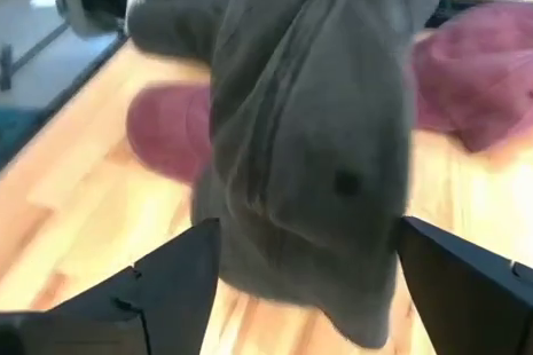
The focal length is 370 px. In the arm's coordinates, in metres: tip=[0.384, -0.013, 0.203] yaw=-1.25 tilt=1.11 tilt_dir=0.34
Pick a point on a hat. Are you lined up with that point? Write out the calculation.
Hat: pixel (308, 156)
Spot straight below the gripper: (314, 274)
Gap right in the picture ~ -0.001 m
Gap up in the picture ~ 0.022 m
Picture right, in the arm's axes = (cos(yaw), sin(yaw)) = (cos(-1.25), sin(-1.25)) = (0.315, -0.949)
Picture up, in the arm's axes = (-sin(yaw), cos(yaw)) = (0.949, 0.315)
Move = gap right * picture right + gap up * picture up = -0.001 * (0.315, -0.949) + 0.022 * (0.949, 0.315) = (0.021, 0.008) m
Goal = tip + move = (0.384, -0.013) + (0.021, 0.008) = (0.405, -0.005) m
Length of the move = sqrt(0.021**2 + 0.008**2) = 0.022 m
Lined up (within 0.02 m)? 0.022 >= 0.02, so no
